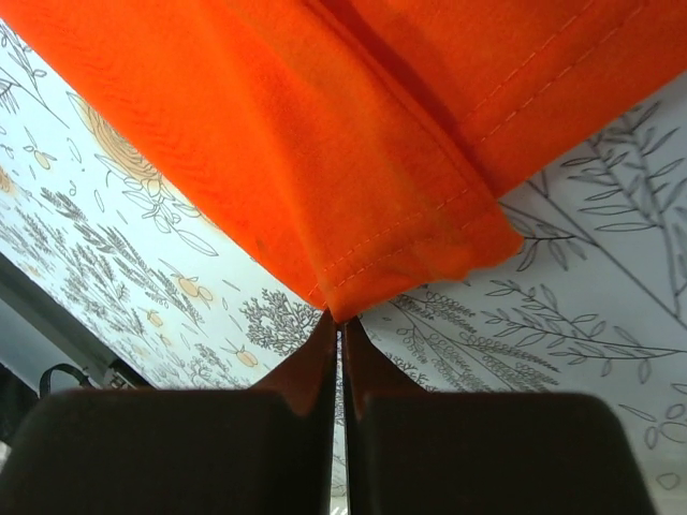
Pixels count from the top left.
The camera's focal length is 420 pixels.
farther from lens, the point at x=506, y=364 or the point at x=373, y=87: the point at x=506, y=364
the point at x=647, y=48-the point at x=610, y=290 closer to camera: the point at x=647, y=48
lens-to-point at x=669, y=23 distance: 65 mm
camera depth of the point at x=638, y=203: 83 mm
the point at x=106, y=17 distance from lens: 119 mm
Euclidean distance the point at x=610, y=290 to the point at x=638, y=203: 23 mm
